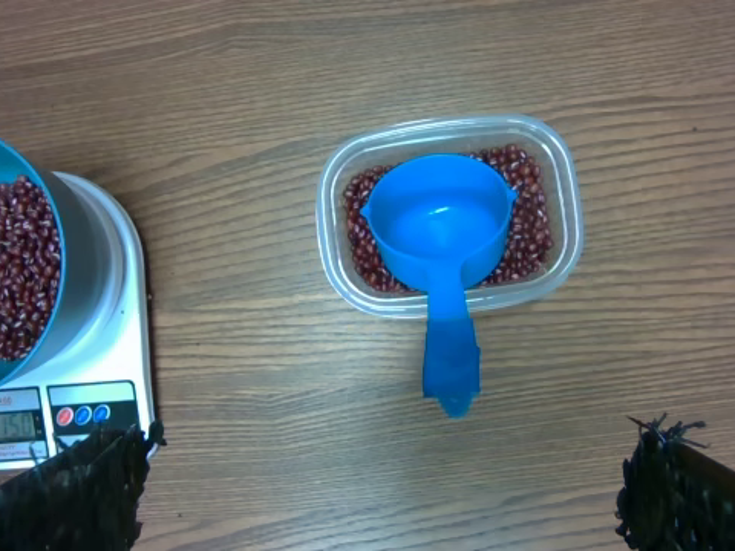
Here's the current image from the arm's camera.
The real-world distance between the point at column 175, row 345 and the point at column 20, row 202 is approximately 14.4 centimeters.
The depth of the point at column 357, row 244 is 34.3 centimeters.
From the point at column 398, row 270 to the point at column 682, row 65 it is 27.4 centimeters.
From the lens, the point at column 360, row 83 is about 38.6 centimeters away.
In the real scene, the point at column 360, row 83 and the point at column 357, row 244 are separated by 13.5 centimeters, point to point.
